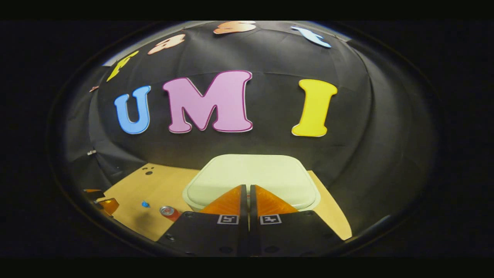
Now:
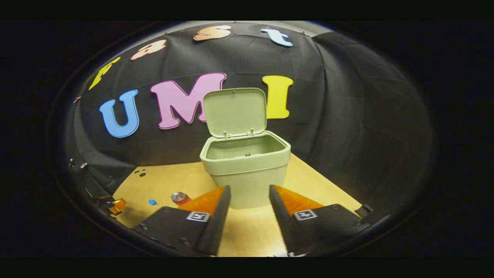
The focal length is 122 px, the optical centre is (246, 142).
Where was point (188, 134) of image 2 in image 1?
[201, 141]
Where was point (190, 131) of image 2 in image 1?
[203, 138]
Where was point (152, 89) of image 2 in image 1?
[164, 87]
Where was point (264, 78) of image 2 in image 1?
[301, 81]
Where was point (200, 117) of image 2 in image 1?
[215, 125]
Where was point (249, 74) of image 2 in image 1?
[281, 75]
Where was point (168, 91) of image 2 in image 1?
[181, 90]
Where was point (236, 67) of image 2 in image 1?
[265, 66]
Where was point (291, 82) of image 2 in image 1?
[334, 90]
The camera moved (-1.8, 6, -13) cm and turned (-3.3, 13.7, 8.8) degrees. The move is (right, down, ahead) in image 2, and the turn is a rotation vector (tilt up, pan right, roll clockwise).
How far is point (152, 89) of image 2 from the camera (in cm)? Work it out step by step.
Same point in image 1: (164, 87)
Lens distortion: too large to triangulate
Depth: about 40.1 cm
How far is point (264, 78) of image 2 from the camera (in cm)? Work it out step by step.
Same point in image 1: (301, 81)
Lens distortion: too large to triangulate
Depth: about 52.2 cm
